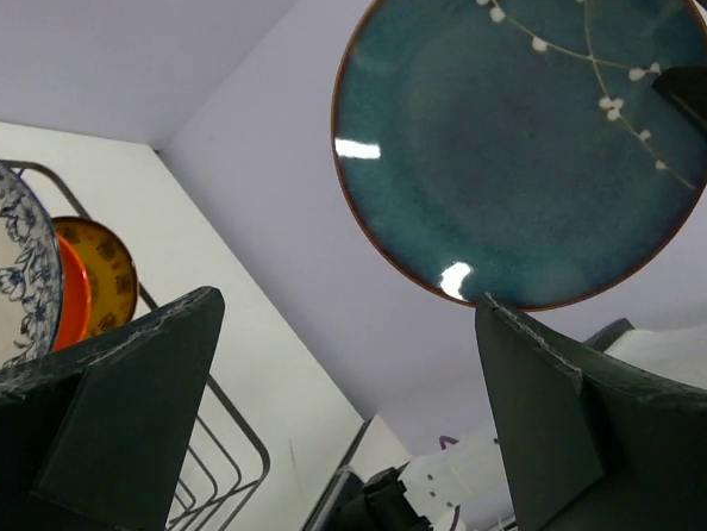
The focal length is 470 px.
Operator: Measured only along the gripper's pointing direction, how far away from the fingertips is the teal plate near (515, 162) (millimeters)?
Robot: 132 mm.
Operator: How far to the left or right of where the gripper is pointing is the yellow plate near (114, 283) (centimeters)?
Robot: 24.6 cm to the left.
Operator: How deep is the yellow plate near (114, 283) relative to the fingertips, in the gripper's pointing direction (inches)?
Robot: 7.3 in.
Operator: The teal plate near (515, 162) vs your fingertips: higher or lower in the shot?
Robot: Higher.
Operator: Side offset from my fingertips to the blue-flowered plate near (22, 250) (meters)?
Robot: 0.229 m to the left.
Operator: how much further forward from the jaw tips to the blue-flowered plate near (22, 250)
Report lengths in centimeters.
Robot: 11.7 cm.
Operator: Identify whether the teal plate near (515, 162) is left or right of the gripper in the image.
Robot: Right.
